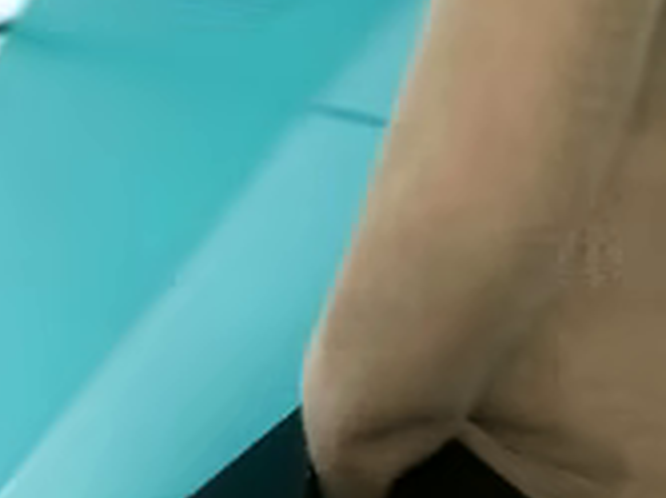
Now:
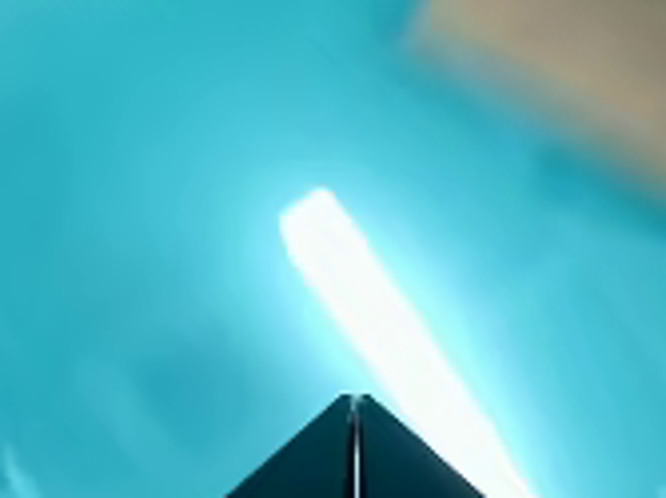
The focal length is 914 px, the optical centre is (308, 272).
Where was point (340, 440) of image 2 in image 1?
on the gripper
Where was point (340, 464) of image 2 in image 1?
on the gripper
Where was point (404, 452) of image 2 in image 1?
on the gripper
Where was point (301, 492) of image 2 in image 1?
on the gripper
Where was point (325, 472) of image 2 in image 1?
on the gripper
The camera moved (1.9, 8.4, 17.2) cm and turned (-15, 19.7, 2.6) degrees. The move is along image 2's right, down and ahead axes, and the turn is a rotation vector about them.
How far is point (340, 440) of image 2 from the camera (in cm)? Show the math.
Same point in image 1: it moves with the camera, so can't triangulate
Depth: about 17.0 cm
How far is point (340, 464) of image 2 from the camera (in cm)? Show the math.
Same point in image 1: it moves with the camera, so can't triangulate
Depth: about 16.2 cm
